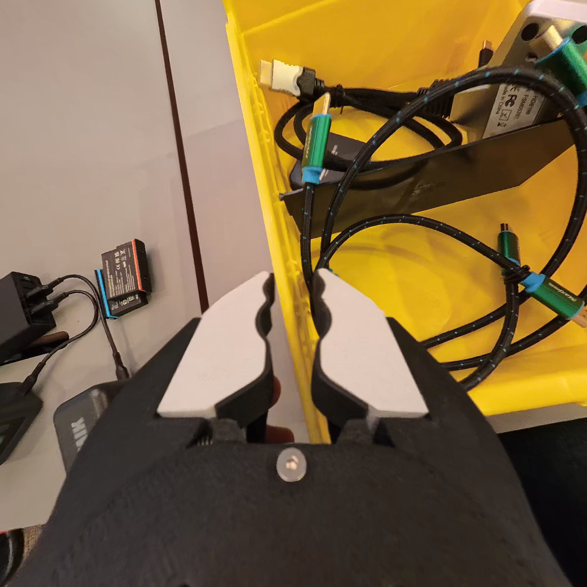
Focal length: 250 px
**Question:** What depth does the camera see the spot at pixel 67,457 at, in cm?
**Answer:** That's 17.6 cm.

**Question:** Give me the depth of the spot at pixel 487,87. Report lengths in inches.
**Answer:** Around 5.8 in.

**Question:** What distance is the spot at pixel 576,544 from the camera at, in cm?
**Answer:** Somewhere near 19.1 cm.

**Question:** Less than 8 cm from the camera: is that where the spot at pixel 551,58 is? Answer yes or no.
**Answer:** No.

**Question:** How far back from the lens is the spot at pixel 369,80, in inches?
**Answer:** The spot at pixel 369,80 sits about 9.0 in away.

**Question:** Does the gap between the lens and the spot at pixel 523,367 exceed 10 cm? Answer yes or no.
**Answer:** Yes.

